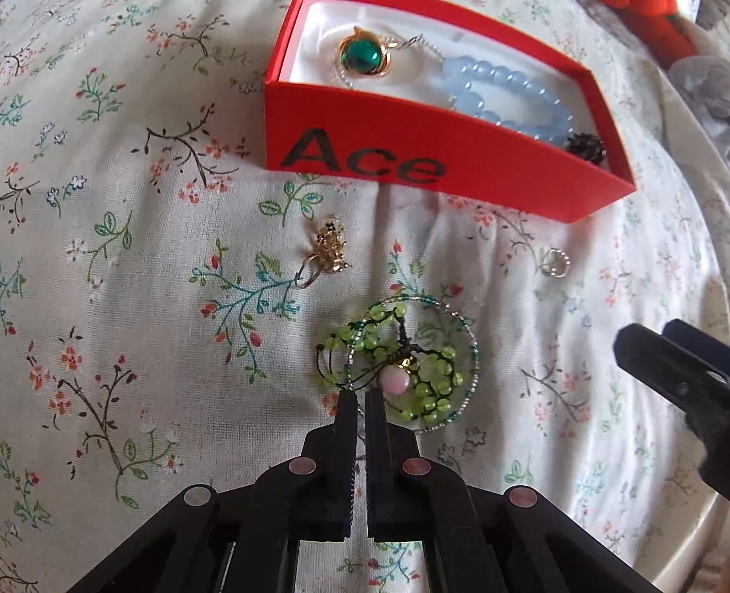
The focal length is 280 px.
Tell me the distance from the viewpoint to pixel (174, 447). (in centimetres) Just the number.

10.2

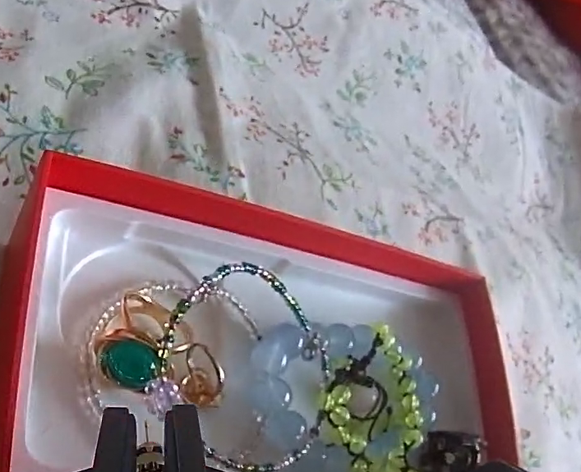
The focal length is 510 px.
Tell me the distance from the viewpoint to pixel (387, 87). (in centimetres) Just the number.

42.8

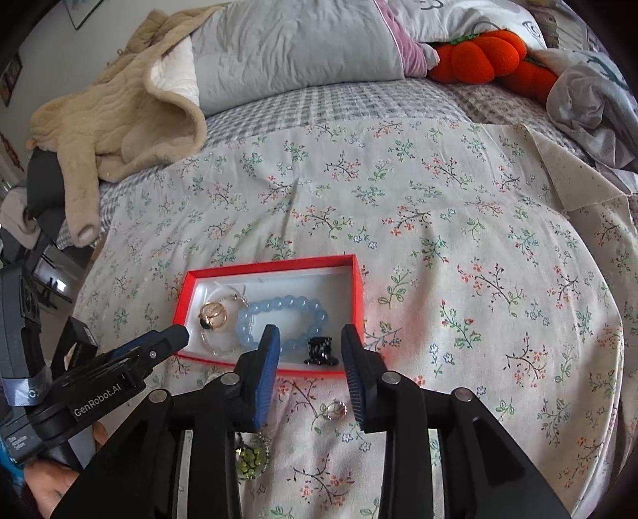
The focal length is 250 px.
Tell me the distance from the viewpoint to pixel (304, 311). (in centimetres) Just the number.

20.1

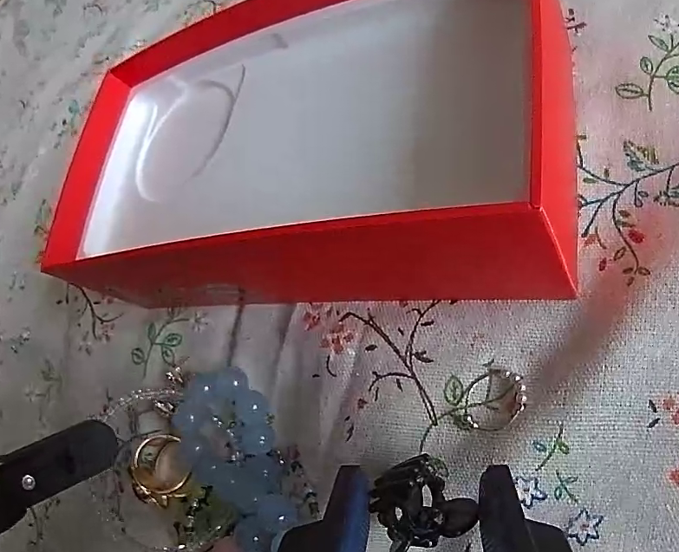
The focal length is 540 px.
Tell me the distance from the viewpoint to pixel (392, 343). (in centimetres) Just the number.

15.5

